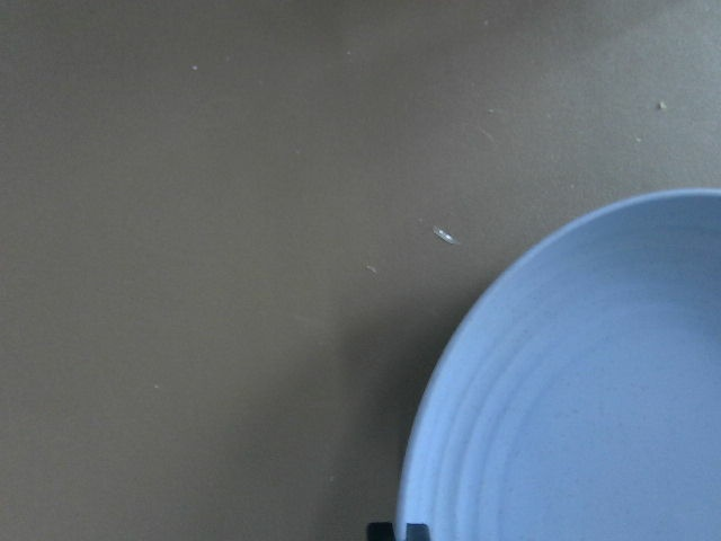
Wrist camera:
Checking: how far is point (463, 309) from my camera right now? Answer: 7.3in.
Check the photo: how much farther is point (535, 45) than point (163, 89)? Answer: 1.0in.
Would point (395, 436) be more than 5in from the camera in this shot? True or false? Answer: True.
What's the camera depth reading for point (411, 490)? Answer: 6.6in.
